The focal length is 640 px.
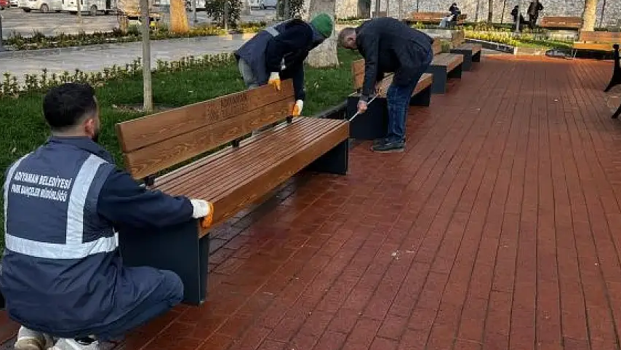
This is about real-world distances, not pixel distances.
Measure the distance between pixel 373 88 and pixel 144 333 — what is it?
3970mm

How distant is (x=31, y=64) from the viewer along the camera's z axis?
1338 centimetres

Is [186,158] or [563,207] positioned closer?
[186,158]

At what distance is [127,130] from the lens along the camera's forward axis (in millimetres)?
3346

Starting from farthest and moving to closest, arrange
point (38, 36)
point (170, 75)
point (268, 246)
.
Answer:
point (38, 36), point (170, 75), point (268, 246)

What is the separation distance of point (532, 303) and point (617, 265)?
3.03ft

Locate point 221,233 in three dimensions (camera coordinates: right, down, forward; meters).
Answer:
(-0.64, 0.42, 4.60)

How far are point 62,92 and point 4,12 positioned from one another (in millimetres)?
41275

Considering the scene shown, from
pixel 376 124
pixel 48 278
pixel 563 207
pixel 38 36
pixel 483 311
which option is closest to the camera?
pixel 48 278

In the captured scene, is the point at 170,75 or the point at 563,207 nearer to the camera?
the point at 563,207

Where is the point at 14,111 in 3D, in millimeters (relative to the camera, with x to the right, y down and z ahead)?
(-3241, -693, 6960)

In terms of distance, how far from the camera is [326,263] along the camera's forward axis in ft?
13.6

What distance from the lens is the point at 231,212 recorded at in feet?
12.0

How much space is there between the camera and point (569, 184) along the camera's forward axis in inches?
235

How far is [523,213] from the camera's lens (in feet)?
16.9

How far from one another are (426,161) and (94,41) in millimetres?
13900

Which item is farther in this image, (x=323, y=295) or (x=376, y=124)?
(x=376, y=124)

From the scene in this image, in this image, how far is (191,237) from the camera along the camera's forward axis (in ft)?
10.4

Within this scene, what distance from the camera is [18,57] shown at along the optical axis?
14.6 m

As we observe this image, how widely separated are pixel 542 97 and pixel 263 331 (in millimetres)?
9465

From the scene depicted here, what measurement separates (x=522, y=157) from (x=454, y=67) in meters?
5.66

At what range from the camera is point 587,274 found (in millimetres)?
4067

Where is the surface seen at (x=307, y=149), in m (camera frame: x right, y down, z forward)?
(-0.02, -0.20, 4.95)
